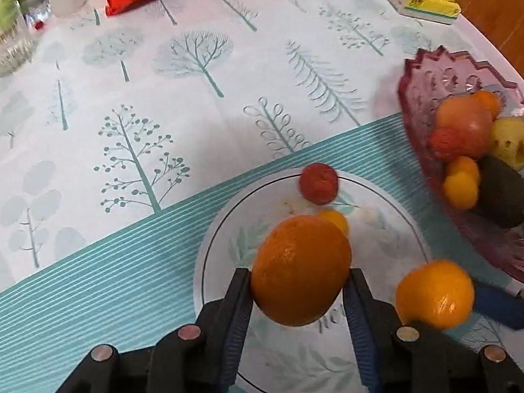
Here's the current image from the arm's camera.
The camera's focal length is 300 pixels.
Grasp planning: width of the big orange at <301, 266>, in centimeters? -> 3.5 centimeters
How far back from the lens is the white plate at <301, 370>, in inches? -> 7.8 inches
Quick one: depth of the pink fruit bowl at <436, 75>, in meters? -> 0.288 meters
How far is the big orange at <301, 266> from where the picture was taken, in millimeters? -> 102 millimeters
